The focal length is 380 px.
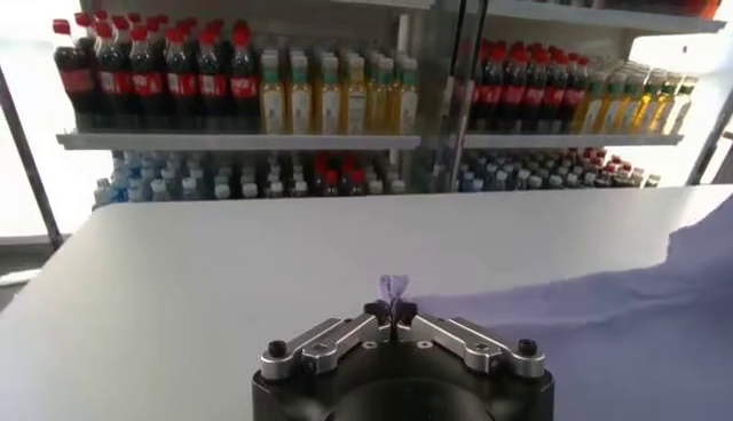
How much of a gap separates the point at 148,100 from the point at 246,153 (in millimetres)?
356

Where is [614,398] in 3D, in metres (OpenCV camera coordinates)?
(0.181, 0.133, 0.273)

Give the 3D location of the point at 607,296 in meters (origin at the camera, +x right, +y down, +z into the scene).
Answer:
(0.230, 0.076, 0.358)

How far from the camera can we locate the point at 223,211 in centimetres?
46.9

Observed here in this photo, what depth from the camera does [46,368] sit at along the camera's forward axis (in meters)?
0.262

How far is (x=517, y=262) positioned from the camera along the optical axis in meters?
0.421

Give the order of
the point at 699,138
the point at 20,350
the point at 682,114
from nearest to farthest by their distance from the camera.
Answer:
1. the point at 20,350
2. the point at 682,114
3. the point at 699,138

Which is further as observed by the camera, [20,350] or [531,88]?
[531,88]

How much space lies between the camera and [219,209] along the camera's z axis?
1.545 feet

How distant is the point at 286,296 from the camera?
1.130 feet

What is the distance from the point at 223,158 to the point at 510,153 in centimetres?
102.1

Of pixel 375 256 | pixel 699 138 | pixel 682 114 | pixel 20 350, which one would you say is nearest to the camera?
pixel 20 350

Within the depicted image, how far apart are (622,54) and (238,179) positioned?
1573mm

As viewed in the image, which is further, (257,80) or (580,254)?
(257,80)

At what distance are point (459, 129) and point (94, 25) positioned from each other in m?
0.903

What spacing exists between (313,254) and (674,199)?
605mm

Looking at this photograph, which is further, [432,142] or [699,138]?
[699,138]

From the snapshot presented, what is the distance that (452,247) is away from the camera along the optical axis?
0.436 metres

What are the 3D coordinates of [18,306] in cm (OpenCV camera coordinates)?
(-28.8, 7.4, 31.0)

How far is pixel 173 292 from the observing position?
0.338 metres

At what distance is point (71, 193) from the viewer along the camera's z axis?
5.079ft

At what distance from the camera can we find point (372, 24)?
121.4 cm

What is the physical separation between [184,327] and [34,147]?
5.421 ft
